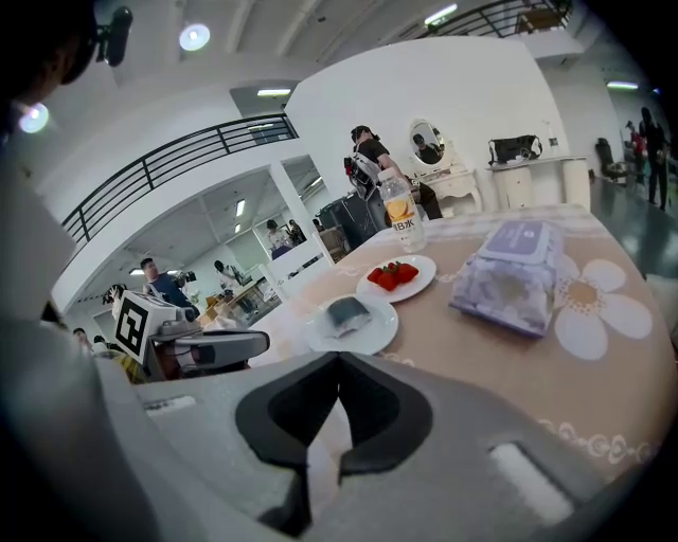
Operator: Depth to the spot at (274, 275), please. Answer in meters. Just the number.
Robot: 0.754
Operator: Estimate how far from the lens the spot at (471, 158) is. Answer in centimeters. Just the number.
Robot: 136.2
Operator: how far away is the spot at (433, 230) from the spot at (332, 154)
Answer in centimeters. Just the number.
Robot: 297.1
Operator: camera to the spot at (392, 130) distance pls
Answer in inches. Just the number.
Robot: 70.2
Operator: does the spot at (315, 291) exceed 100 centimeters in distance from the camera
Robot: No
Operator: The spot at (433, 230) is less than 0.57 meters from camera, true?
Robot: Yes
